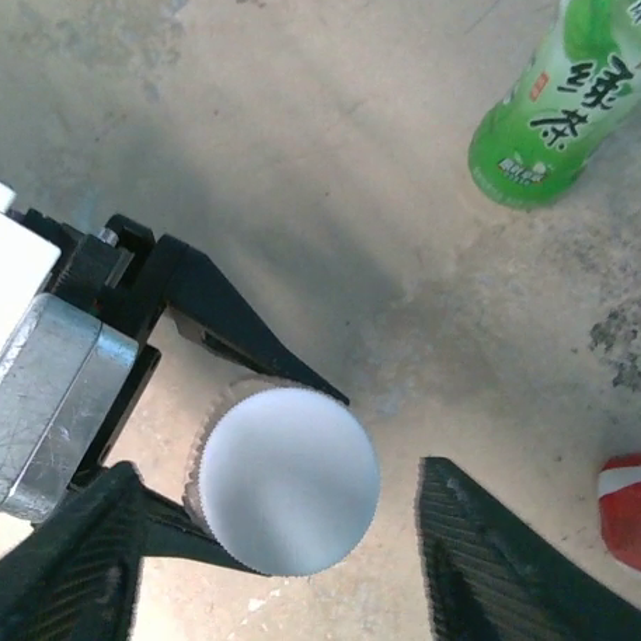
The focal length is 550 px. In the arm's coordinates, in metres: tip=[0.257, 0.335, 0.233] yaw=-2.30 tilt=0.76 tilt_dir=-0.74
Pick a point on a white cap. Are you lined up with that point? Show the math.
White cap: pixel (288, 464)
Going straight down, the gripper lands at: (281, 484)
Error right in the picture ≈ 0.001 m
Error up in the picture ≈ 0.003 m
Picture right, in the arm's axes = (cos(yaw), sin(yaw)) = (cos(-2.30), sin(-2.30)) = (-0.666, -0.746)
Picture up, in the arm's axes = (-sin(yaw), cos(yaw)) = (0.746, -0.666)
Move = error right × picture right + error up × picture up = 0.001 × (-0.666, -0.746) + 0.003 × (0.746, -0.666) = (0.002, -0.003) m
Goal = tip + move = (0.257, 0.335) + (0.002, -0.003) = (0.259, 0.332) m
Length of the move = √(0.002² + (-0.003)²) = 0.004 m
Lined up (within 0.02 m)? 0.004 < 0.02, so yes
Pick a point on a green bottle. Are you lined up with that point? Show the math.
Green bottle: pixel (633, 24)
Going straight down, the gripper lands at: (281, 484)
Error right in the picture ≈ 0.133 m
Error up in the picture ≈ 0.160 m
Picture right, in the arm's axes = (cos(yaw), sin(yaw)) = (cos(-2.30), sin(-2.30)) = (-0.666, -0.746)
Picture up, in the arm's axes = (-sin(yaw), cos(yaw)) = (0.746, -0.666)
Move = error right × picture right + error up × picture up = 0.133 × (-0.666, -0.746) + 0.160 × (0.746, -0.666) = (0.031, -0.206) m
Goal = tip + move = (0.257, 0.335) + (0.031, -0.206) = (0.288, 0.129) m
Length of the move = √(0.031² + (-0.206)²) = 0.208 m
Lined up (within 0.02 m)? 0.208 ≥ 0.02, so no
